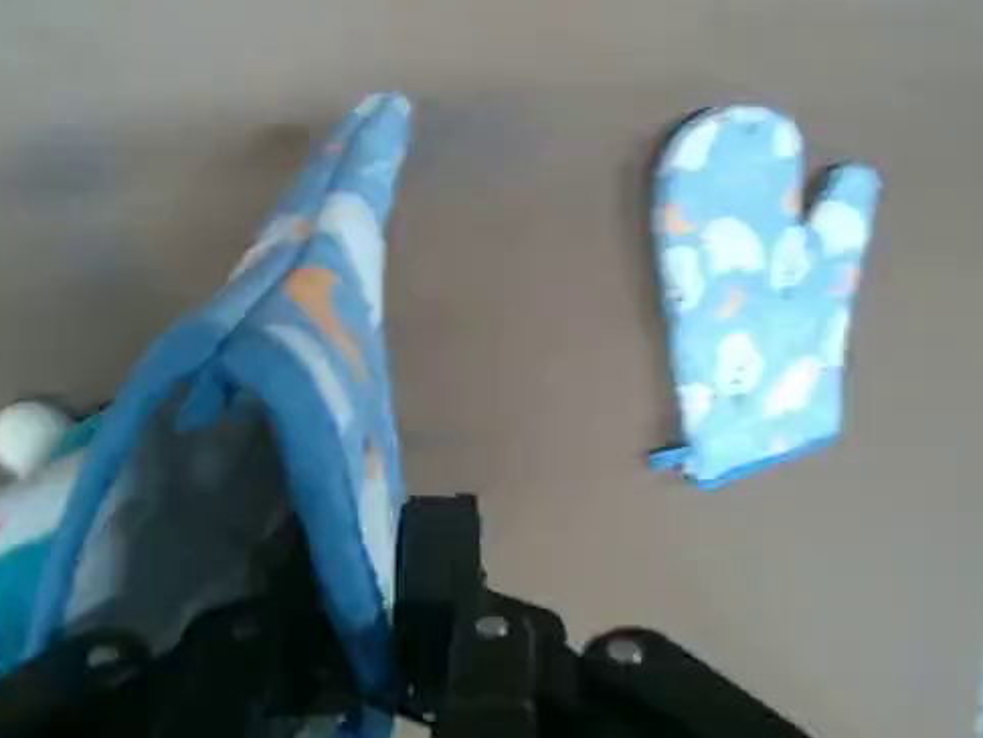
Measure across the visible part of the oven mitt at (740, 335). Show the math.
Physical size ≈ 25.8 cm
Edge pixels: (717, 484), (777, 113)
Size in pixels = √((777 − 717)² + (484 − 113)²) = 376 px
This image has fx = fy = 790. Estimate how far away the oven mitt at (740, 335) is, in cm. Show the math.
Depth = focal length × physical size ÷ size in pixels = 790 × 25.8 ÷ 376 = 54.2 cm
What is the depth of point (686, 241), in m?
0.485
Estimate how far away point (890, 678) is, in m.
0.714
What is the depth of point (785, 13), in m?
0.487
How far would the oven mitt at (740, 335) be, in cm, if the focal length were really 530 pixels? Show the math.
Depth = focal length × physical size ÷ size in pixels = 530 × 25.8 ÷ 376 = 36.4 cm
